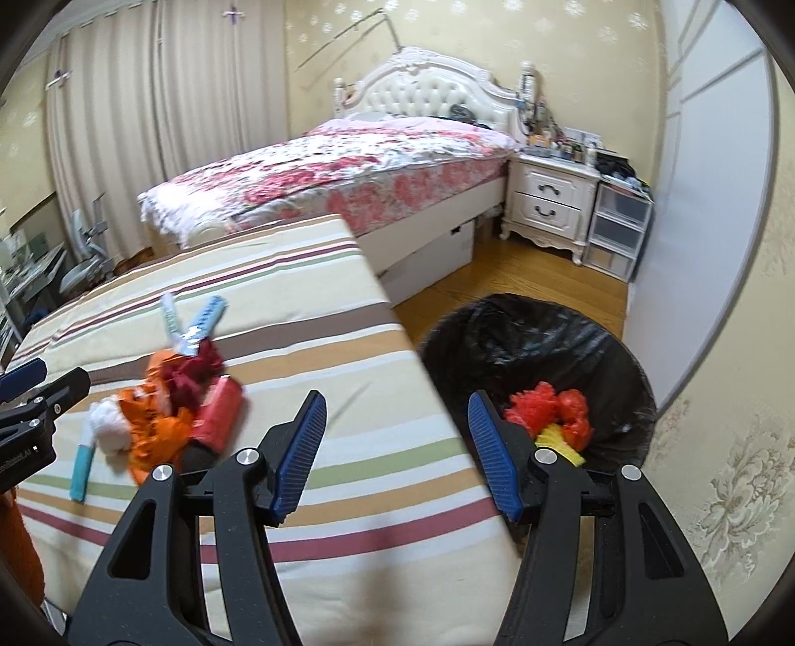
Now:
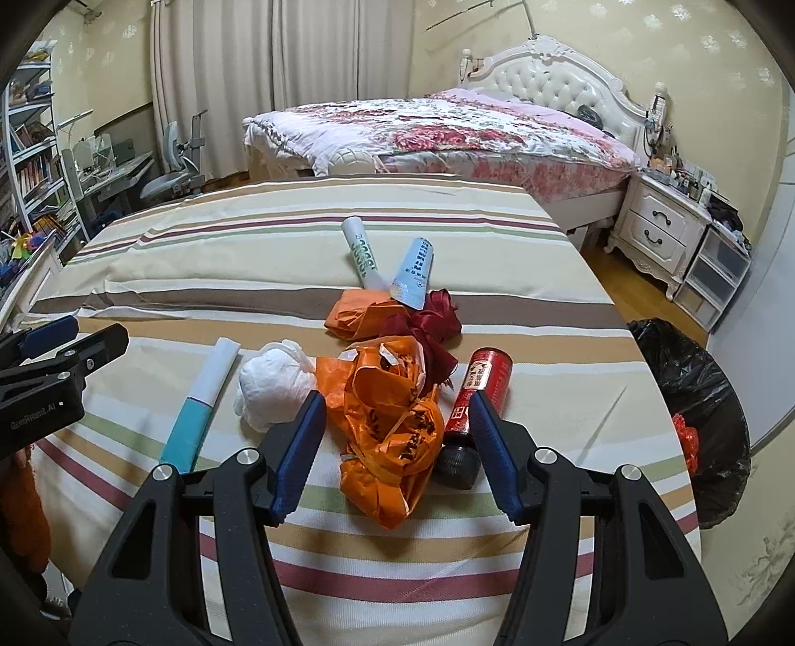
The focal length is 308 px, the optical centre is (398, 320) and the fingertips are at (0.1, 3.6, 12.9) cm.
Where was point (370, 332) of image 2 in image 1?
[161, 380]
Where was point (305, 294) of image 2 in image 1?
[142, 361]
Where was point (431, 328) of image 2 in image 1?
[188, 369]
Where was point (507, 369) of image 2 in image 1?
[234, 391]
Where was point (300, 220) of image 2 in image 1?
[148, 301]
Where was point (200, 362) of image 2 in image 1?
[82, 422]
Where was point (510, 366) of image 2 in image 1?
[237, 386]
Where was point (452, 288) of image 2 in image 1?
[230, 332]
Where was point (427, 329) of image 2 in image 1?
[185, 371]
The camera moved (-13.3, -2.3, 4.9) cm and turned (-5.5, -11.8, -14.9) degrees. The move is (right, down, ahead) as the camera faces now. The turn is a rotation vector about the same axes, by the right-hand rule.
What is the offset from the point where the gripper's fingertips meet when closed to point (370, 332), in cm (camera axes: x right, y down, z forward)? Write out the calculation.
Match in image 1: (161, 380)
Lens distortion: too large to triangulate
Depth by eye ≈ 18.4 cm
Right of the camera = (x − centre x) × depth / focal length = (370 − 398) × 18.4 / 308 = -1.7 cm
Down from the camera = (y − centre y) × depth / focal length = (332 − 320) × 18.4 / 308 = 0.7 cm
Offset = (right, down, depth) − fingertips = (-1.7, 0.7, 18.4) − (0.1, 3.6, 12.9) = (-1.8, -2.9, 5.5) cm
Between the fingers? no
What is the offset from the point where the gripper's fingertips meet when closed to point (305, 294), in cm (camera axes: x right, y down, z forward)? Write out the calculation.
Match in image 1: (142, 361)
Lens distortion: too large to triangulate
Depth by eye ≈ 21.7 cm
Right of the camera ≈ -6.8 cm
Down from the camera ≈ -1.9 cm
Offset = (right, down, depth) − fingertips = (-6.8, -1.9, 21.7) − (0.1, 3.6, 12.9) = (-6.9, -5.5, 8.8) cm
Between the fingers? no
